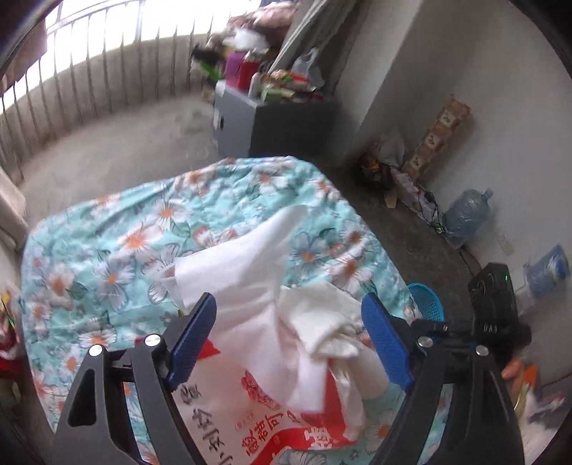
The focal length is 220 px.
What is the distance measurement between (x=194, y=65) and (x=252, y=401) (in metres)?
1.600

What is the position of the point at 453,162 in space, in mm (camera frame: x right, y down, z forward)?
(1196, -561, 1162)

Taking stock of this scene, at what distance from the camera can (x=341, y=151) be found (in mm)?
1266

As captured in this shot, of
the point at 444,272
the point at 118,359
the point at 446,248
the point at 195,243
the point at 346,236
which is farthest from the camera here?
the point at 446,248

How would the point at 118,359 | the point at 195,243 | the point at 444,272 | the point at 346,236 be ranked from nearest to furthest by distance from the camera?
the point at 118,359, the point at 195,243, the point at 346,236, the point at 444,272

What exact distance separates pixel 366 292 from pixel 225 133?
39.80 inches

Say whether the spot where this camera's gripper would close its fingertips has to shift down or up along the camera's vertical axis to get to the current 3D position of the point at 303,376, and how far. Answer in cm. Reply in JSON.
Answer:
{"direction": "down", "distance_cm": 6.2}

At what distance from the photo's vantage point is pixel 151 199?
0.910 ft

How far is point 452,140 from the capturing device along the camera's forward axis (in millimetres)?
1094

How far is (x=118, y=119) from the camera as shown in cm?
115.3

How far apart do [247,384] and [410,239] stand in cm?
122.2

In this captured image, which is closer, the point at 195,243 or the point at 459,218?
the point at 195,243

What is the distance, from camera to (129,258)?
0.226m

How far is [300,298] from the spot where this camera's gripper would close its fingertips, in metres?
0.068

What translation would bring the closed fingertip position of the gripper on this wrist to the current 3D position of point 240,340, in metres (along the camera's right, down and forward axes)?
(-0.035, 0.041, 0.022)

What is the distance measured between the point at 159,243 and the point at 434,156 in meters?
1.556

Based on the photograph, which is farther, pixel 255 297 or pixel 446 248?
pixel 446 248

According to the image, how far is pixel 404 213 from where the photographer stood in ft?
4.067

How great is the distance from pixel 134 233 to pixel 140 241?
0.77 inches

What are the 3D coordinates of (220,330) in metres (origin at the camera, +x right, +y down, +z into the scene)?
(-0.051, 0.069, 0.155)

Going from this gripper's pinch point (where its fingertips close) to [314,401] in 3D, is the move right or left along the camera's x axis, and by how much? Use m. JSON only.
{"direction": "right", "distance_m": 0.020}

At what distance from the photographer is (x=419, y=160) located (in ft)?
3.993

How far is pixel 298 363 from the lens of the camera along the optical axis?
0.144 m

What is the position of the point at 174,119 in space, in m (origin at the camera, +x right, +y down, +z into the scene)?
(-0.794, -0.864, 1.245)

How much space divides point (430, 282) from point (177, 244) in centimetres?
120.9

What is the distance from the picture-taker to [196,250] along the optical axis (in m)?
0.253

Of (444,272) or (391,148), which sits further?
(391,148)
